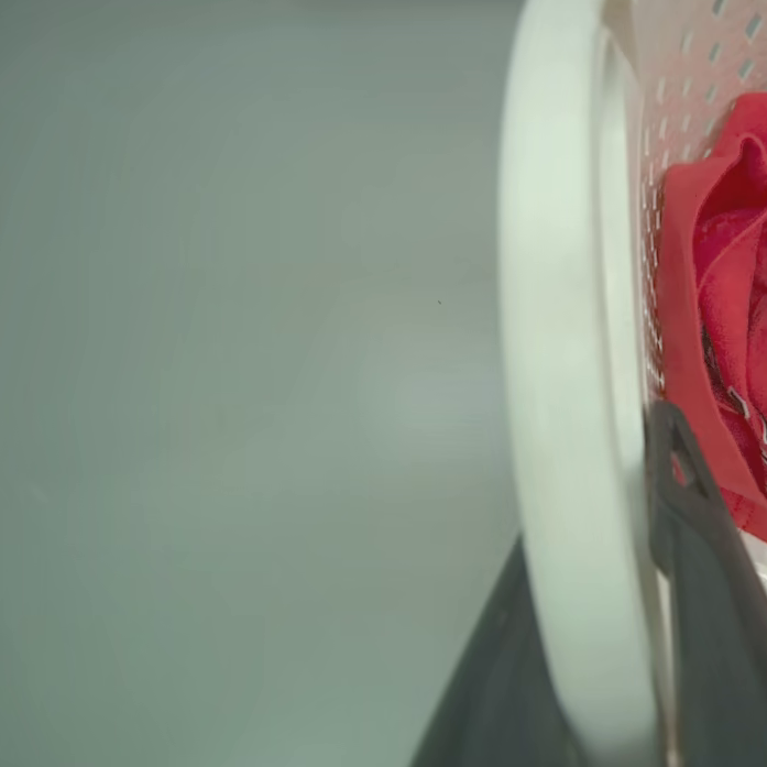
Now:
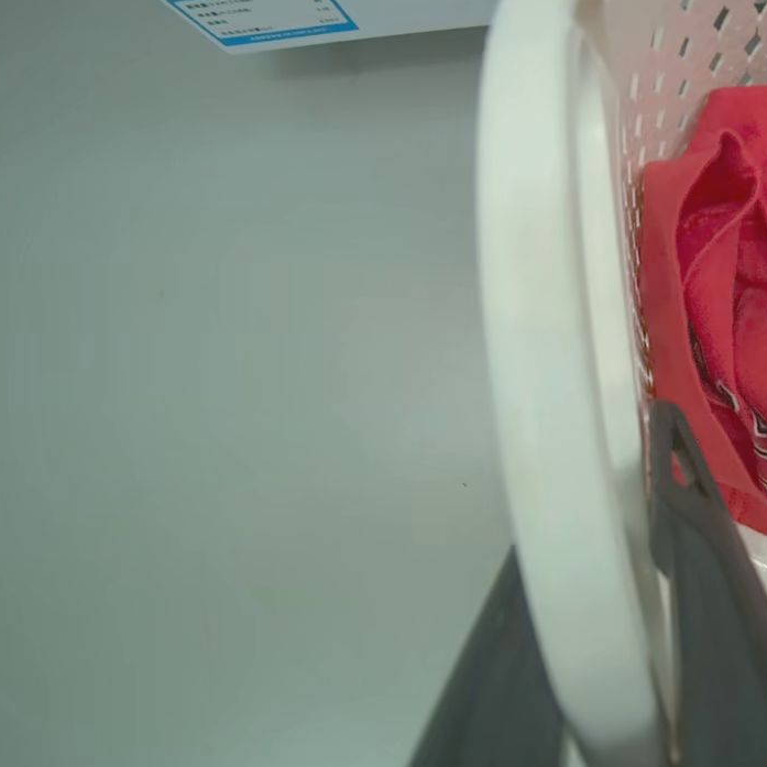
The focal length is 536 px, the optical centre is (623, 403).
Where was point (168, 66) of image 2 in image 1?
out of view
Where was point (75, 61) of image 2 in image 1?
out of view
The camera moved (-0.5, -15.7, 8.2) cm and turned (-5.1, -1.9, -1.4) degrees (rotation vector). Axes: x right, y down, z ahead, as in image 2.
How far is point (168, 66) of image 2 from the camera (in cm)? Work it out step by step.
Match in image 1: out of view, so can't triangulate
Depth by eye: about 22.6 cm
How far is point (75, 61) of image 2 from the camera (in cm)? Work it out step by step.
Match in image 1: out of view, so can't triangulate
Depth by eye: about 22.3 cm
